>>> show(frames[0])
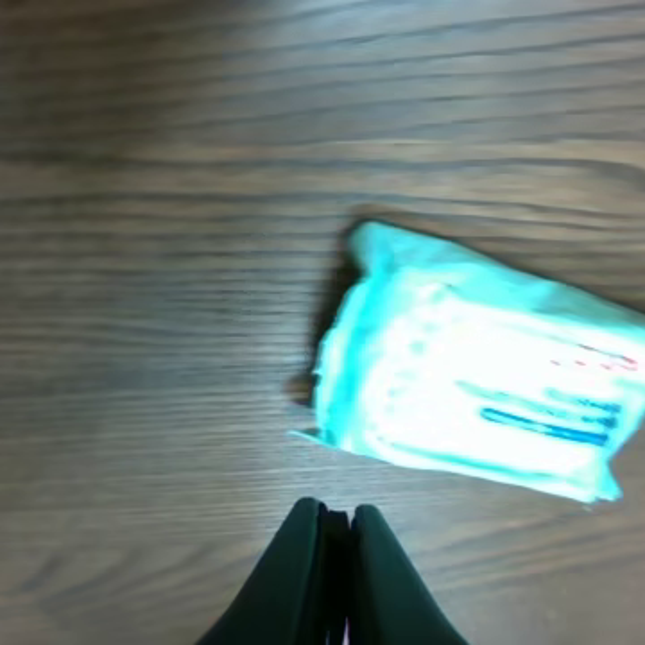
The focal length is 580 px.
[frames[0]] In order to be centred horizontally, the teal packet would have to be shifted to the left.
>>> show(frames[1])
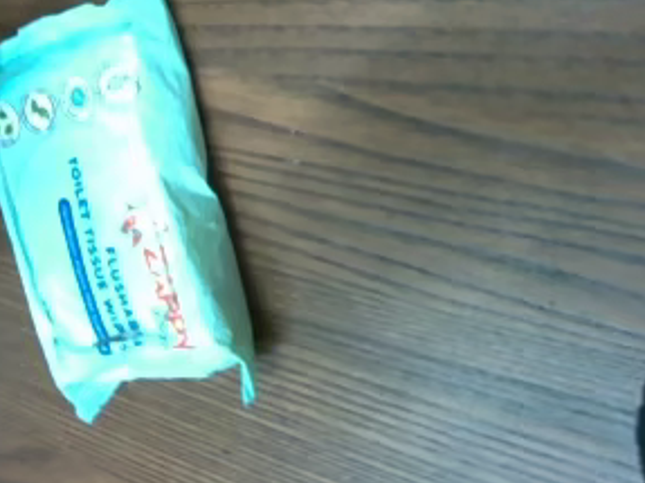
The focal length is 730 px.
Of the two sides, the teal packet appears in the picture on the left.
